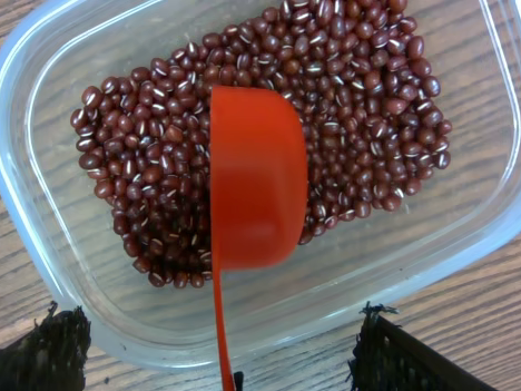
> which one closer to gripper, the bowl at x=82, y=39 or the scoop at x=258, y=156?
The scoop.
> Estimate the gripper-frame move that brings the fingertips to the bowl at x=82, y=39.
0.067 m left / 0.069 m up / 0.108 m forward.
